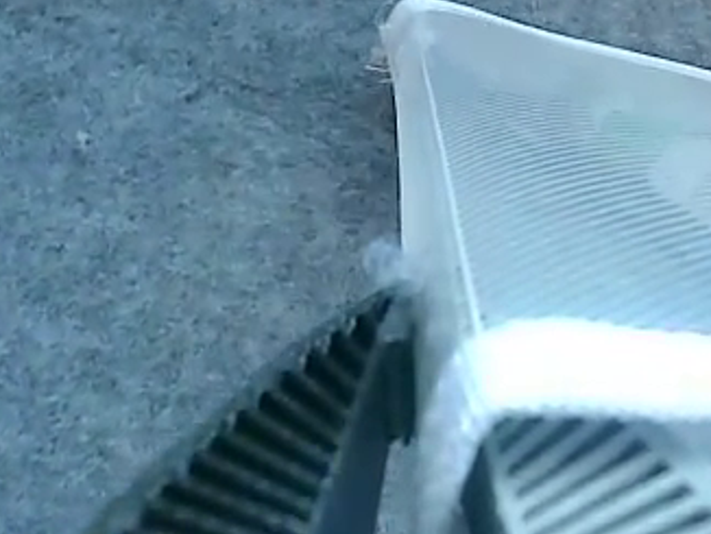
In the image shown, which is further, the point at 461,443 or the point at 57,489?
the point at 57,489

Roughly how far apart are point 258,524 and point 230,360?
7.84 inches

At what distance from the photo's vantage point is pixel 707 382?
89mm

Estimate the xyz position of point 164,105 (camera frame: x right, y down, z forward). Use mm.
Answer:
(-59, -50, 311)

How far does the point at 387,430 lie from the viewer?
0.382 ft

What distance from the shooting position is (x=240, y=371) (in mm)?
290

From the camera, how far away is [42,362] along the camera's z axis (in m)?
0.296

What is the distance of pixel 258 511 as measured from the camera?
0.310 feet

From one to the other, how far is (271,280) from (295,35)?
0.259 feet

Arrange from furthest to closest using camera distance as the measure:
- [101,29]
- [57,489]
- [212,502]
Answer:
[101,29] → [57,489] → [212,502]

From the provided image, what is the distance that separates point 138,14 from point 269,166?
0.066 metres

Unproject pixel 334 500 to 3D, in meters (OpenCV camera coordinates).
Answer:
(-0.002, 0.022, 0.098)

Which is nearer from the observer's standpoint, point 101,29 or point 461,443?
point 461,443

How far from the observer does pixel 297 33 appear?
12.29 inches

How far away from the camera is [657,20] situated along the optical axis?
0.998ft

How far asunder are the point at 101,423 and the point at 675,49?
0.204m

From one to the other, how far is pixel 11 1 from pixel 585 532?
0.291 metres

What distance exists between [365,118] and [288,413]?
20.8cm

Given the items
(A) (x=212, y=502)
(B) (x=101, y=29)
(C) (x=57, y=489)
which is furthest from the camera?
(B) (x=101, y=29)

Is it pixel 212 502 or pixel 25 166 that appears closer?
pixel 212 502

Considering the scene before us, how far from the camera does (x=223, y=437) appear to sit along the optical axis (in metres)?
0.101

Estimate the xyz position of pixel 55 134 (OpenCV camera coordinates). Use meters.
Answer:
(-0.091, -0.041, 0.311)

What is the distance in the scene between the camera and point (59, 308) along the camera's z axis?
0.299 m
